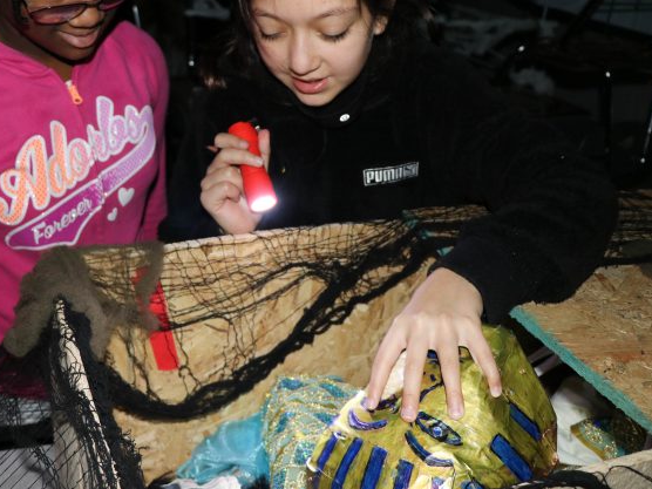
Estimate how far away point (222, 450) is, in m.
1.108
